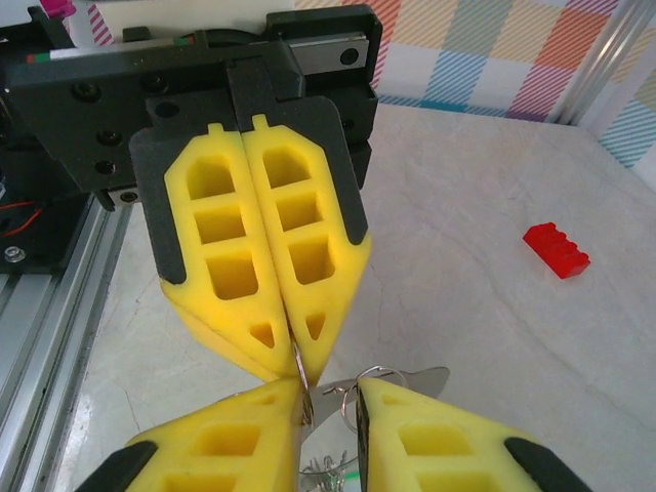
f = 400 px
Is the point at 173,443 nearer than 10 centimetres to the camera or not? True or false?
true
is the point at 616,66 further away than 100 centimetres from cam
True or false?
false
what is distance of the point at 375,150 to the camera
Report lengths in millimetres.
about 540 millimetres
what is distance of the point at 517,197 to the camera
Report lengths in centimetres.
about 52.1 centimetres
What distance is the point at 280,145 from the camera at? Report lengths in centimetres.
about 9.9 centimetres
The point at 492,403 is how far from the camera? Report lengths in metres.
about 0.312 metres
